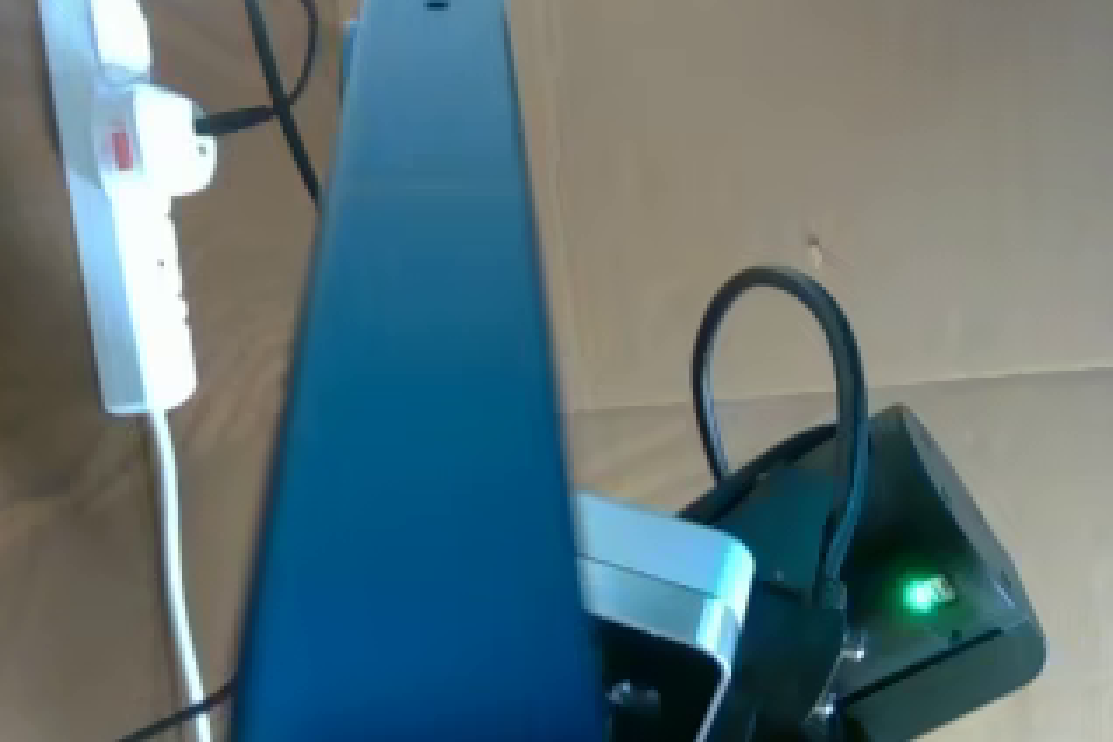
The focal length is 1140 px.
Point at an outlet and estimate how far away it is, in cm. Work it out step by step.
Location: (138, 152)
Opposite edges: (73, 202), (208, 179)
Apparent size = √((208 − 73)² + (202 − 179)²) = 137 px
Physical size ≈ 6.4 cm
Distance = focal length × physical size / apparent size = 1140 × 6.4 / 137 = 53.3 cm
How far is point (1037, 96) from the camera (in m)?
0.839
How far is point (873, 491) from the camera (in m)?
0.254
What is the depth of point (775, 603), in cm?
18.5
